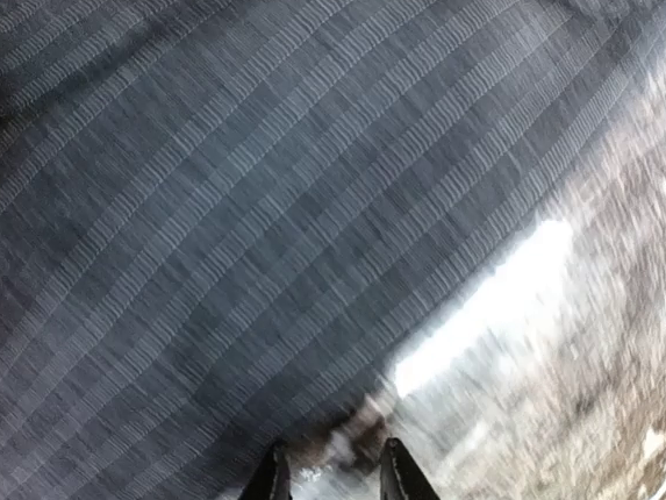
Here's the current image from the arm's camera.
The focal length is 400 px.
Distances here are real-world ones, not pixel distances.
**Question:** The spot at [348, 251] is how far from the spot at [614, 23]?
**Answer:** Roughly 113 millimetres in a straight line.

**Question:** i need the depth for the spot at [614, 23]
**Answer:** The camera is 91 millimetres from the spot at [614, 23].

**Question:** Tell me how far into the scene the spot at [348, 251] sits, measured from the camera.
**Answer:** I'd say 86 millimetres.

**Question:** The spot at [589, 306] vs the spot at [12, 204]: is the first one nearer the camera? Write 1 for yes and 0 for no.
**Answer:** 0

